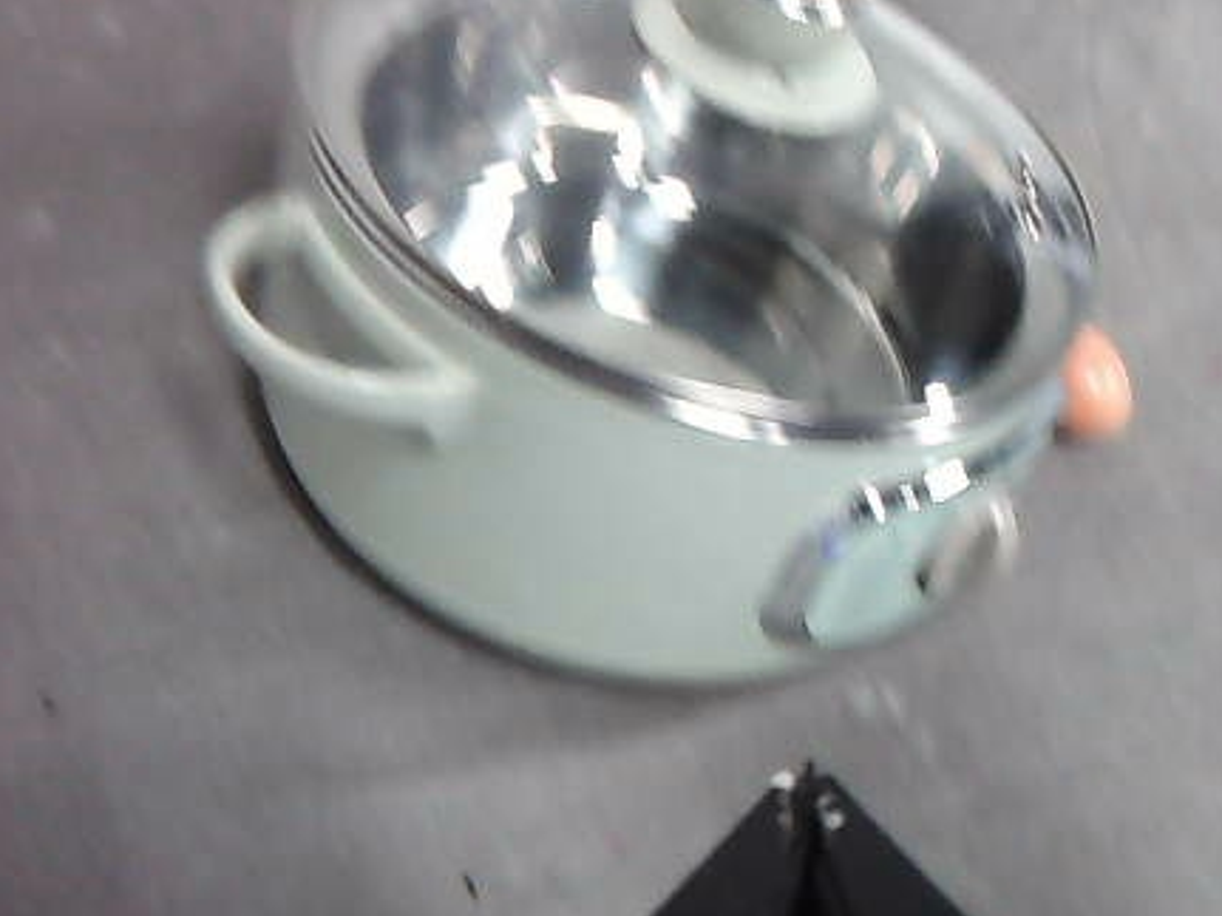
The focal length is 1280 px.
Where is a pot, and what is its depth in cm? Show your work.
Position in the image: (585, 489)
Edges: (298, 155), (1048, 431)
Size in the image = sqrt((1048 - 298)^2 + (431 - 155)^2) = 799 px
True size ≈ 21.7 cm
Depth = focal length * true size / size in the image = 1280 * 21.7 / 799 = 34.8 cm
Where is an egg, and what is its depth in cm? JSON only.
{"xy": [1098, 387], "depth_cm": 56.0}
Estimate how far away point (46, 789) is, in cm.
33.7
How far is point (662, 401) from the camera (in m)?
0.30
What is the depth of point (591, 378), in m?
0.30
